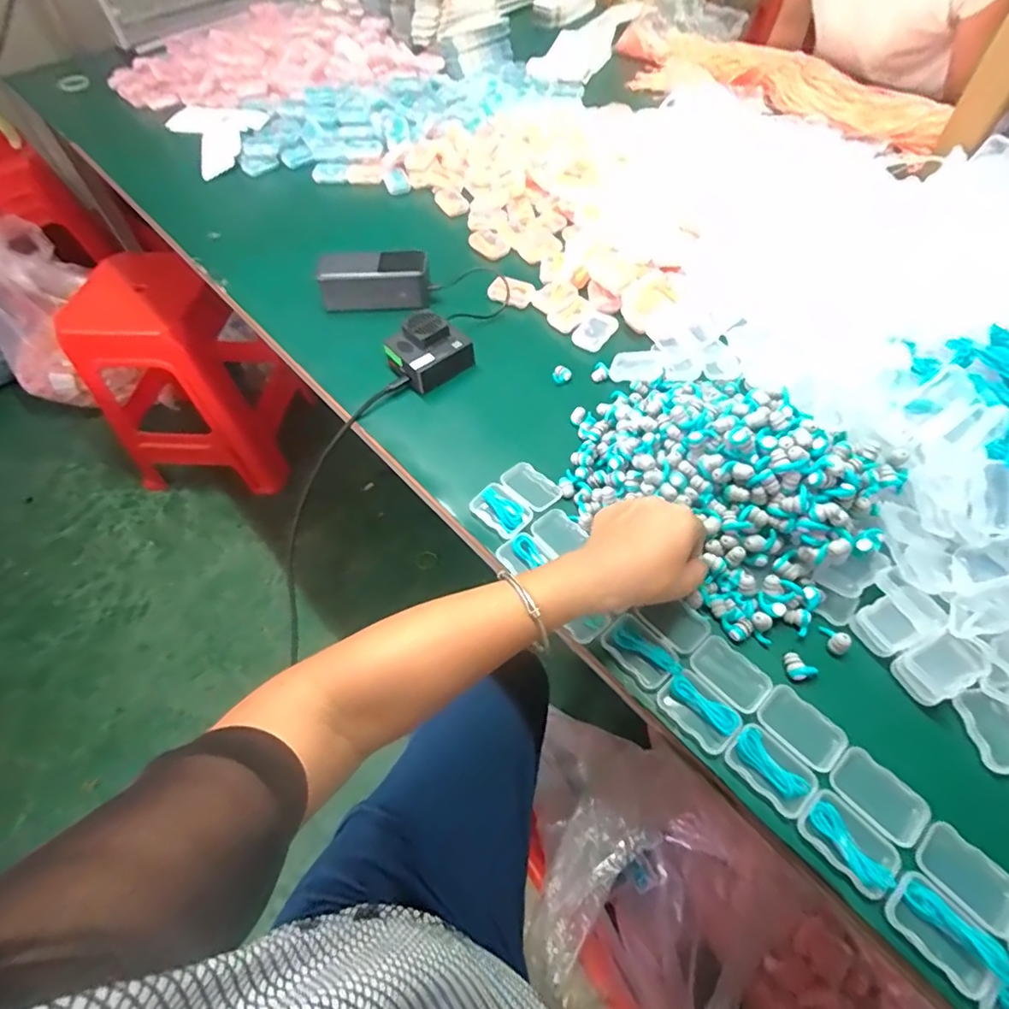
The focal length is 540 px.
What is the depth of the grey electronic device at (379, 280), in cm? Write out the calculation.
Edge pixels: (318, 283), (429, 279)
Actual size ≈ 13.9 cm
Apparent size = √((429 - 318)² + (283 - 279)²) = 111 px
Depth = focal length · actual size / apparent size = 540 · 13.9 / 111 = 67.6 cm
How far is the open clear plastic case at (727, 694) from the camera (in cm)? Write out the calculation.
Edge pixels: (745, 658), (682, 732)
Actual size ≈ 7.3 cm
Apparent size = √((745 - 682)² + (732 - 658)²) = 97 px
Depth = focal length · actual size / apparent size = 540 · 7.3 / 97 = 40.6 cm
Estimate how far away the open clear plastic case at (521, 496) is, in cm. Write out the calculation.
Edge pixels: (485, 524), (546, 476)
Actual size ≈ 7.2 cm
Apparent size = √((546 - 485)² + (524 - 476)²) = 78 px
Depth = focal length · actual size / apparent size = 540 · 7.2 / 78 = 49.8 cm
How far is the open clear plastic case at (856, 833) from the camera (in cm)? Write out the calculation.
Edge pixels: (805, 801), (897, 876)
Actual size ≈ 7.7 cm
Apparent size = √((897 - 805)² + (876 - 801)²) = 119 px
Depth = focal length · actual size / apparent size = 540 · 7.7 / 119 = 34.9 cm
